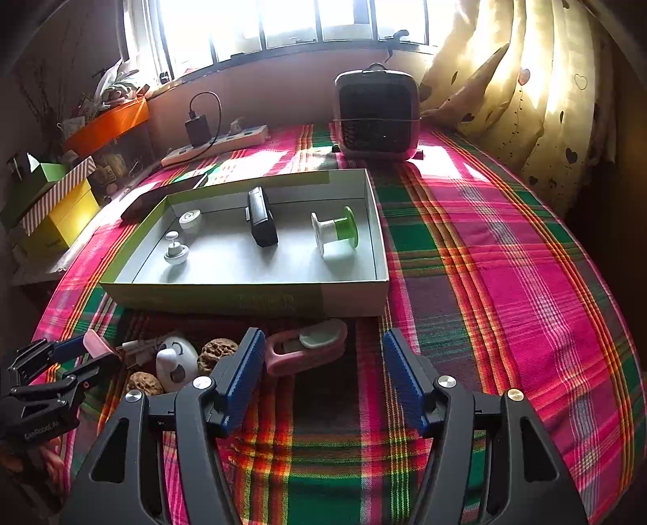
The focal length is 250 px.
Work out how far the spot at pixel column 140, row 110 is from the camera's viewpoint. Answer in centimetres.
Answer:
42.3
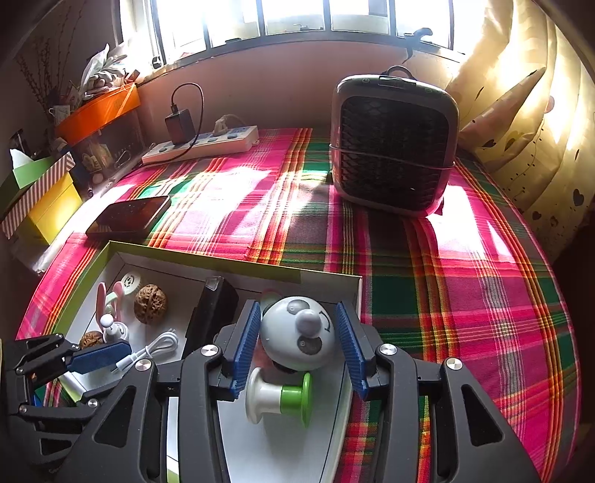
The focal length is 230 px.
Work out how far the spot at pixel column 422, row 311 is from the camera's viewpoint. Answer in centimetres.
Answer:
14.8
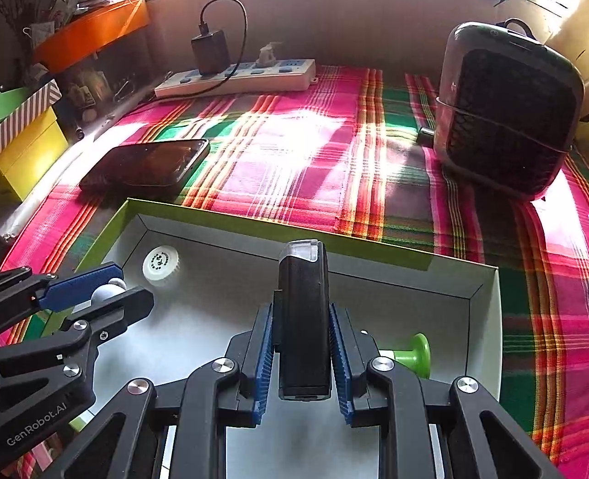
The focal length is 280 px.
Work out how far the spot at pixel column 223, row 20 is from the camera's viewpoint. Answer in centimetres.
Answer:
40.8
